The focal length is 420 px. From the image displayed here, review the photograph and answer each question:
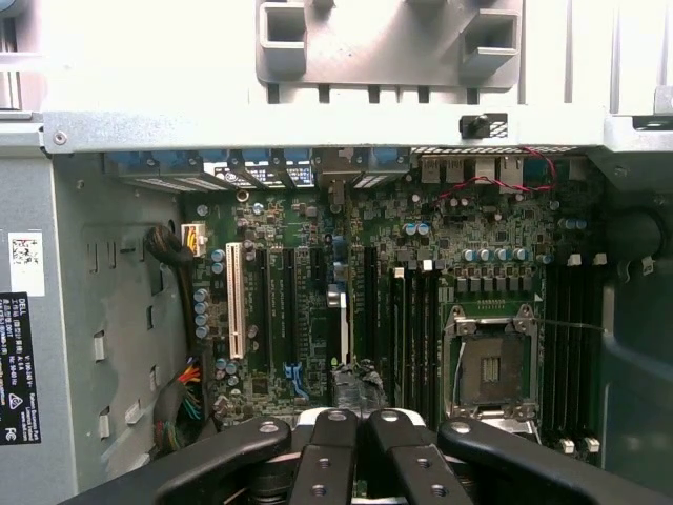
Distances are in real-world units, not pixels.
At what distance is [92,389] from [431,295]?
0.233 m

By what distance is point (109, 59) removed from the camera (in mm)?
320

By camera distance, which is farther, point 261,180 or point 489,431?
point 261,180

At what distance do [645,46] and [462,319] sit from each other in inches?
10.74

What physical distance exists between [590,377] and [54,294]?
0.374 metres

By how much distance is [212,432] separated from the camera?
0.976 feet

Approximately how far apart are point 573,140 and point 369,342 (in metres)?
0.207

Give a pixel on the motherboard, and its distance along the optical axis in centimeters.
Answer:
(441, 226), 32.2 centimeters

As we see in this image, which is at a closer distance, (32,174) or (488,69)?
(32,174)

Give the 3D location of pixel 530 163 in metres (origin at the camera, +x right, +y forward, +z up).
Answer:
(0.147, 0.311, 0.071)

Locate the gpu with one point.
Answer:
[351,381]

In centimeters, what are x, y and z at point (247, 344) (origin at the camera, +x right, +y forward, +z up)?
(-6.9, 32.2, -6.8)

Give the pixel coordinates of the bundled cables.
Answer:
(174, 405)

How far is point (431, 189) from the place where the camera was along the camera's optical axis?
0.318 metres

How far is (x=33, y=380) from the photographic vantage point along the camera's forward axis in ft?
0.569

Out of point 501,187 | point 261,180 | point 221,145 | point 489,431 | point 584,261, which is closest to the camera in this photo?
point 489,431

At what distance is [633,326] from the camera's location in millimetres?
306

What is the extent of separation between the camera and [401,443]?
0.313ft

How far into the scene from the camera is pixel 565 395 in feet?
1.099

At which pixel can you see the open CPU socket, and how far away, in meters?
(494,363), 0.331 meters

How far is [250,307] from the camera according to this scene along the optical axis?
1.053ft
